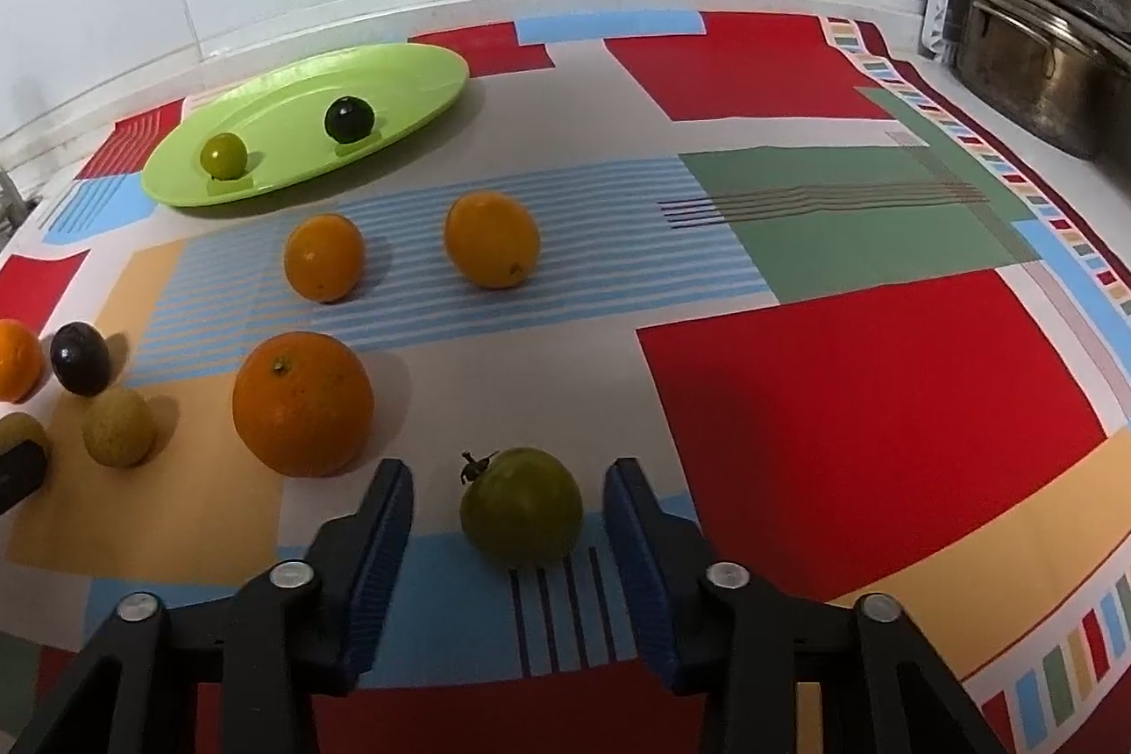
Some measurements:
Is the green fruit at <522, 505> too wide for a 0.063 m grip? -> no
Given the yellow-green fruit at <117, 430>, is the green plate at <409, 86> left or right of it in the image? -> right
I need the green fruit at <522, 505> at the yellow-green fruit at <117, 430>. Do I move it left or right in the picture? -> left
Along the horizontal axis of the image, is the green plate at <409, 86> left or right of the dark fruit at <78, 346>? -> right
